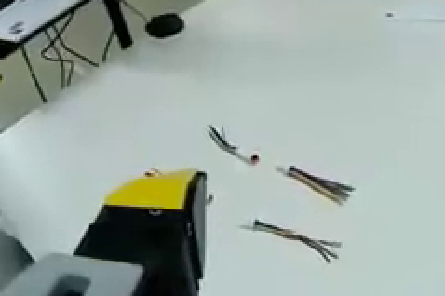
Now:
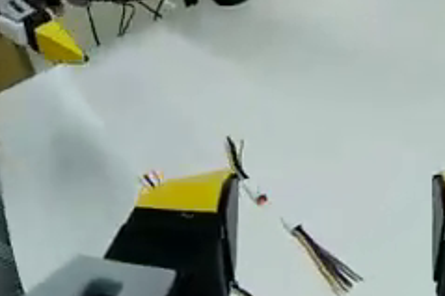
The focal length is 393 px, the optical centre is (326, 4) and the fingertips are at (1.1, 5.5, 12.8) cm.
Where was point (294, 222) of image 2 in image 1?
[287, 165]
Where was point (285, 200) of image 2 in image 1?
[274, 153]
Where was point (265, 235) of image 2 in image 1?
[263, 183]
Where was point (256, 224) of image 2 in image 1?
[254, 177]
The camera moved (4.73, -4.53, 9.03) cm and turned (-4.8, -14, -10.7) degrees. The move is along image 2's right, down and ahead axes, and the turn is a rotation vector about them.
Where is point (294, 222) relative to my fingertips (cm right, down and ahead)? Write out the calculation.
Same point in image 1: (287, 165)
Lens distortion: too large to triangulate
Depth ~ 27.3 cm
Right of the camera ~ -2.5 cm
Down from the camera ~ 17.1 cm
Offset = (right, down, depth) - fingertips = (-2.5, 17.1, 27.3) - (1.1, 5.5, 12.8) = (-3.6, 11.6, 14.5) cm
If I closed now, would that point be between the fingertips? no
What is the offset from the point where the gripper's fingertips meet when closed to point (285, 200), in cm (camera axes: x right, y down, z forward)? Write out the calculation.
Same point in image 1: (274, 153)
Lens distortion: too large to triangulate
Depth ~ 29.7 cm
Right of the camera ~ -3.4 cm
Down from the camera ~ 16.3 cm
Offset = (right, down, depth) - fingertips = (-3.4, 16.3, 29.7) - (1.1, 5.5, 12.8) = (-4.5, 10.8, 16.9) cm
If I closed now, would that point be between the fingertips? no
